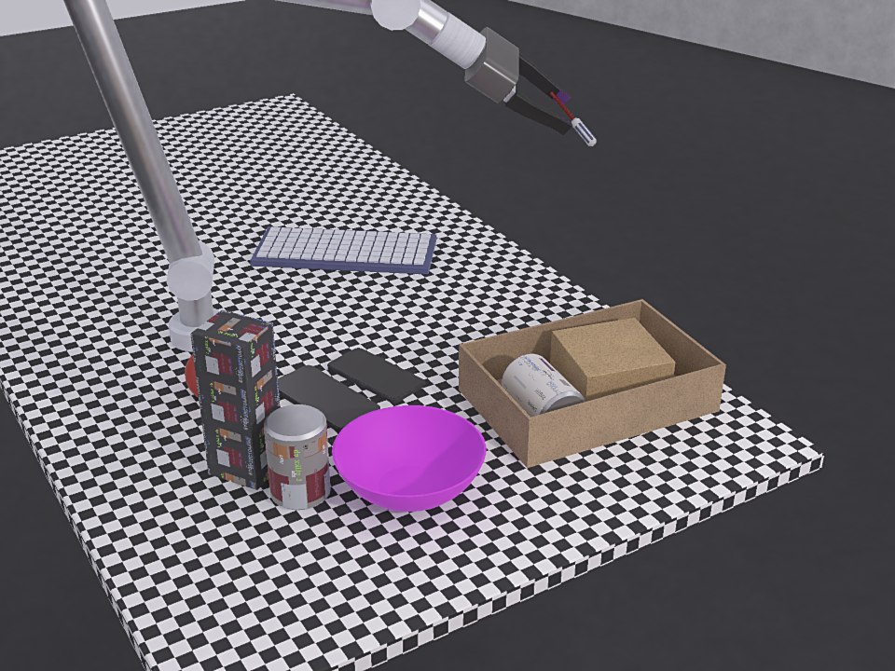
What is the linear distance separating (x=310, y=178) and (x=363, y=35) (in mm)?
3239

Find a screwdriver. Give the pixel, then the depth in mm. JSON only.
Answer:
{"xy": [577, 124], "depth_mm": 1653}

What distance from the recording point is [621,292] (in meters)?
3.257

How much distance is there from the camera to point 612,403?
1506 mm

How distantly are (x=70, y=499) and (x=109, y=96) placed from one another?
1.728 ft

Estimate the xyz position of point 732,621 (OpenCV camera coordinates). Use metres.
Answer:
(0.527, 0.529, 2.167)

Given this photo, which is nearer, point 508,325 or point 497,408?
point 497,408

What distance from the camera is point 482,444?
1438 millimetres

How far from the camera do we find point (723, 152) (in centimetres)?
414.5

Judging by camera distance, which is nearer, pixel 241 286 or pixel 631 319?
pixel 631 319

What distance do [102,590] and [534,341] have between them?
42.51 inches

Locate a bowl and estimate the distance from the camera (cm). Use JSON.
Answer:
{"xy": [409, 457], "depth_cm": 150.0}

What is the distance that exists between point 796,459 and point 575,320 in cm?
36.4

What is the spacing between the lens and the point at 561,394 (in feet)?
4.930

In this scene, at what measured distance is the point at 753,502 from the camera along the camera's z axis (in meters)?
2.464

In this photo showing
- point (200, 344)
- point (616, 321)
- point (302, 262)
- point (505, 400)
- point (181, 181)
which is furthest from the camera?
point (181, 181)

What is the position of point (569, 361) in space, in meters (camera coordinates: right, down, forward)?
(0.165, 0.035, 1.592)

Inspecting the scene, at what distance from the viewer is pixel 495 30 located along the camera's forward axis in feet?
17.817

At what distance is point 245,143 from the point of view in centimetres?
244.7
